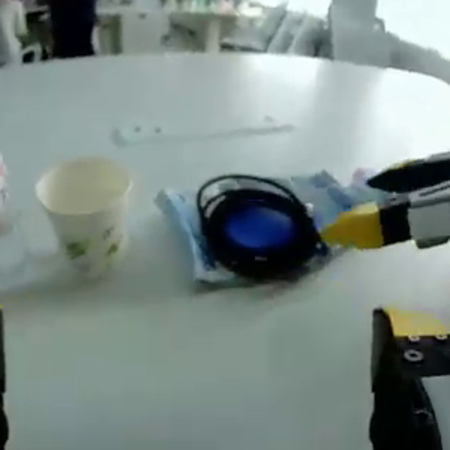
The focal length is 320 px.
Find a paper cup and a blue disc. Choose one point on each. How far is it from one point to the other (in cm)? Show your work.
Paper cup: at (83, 194), depth ≈ 23.9 cm
Blue disc: at (258, 225), depth ≈ 28.8 cm
Gap across the image ≈ 15.1 cm
Depth gap = 28.8 − 23.9 = 4.9 cm
Total distance = √(gap across the image² + depth gap²) = √(15.1² + 4.9²) = 15.9 cm
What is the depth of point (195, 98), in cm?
61.2
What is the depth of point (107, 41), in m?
3.014
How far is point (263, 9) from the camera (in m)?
3.150
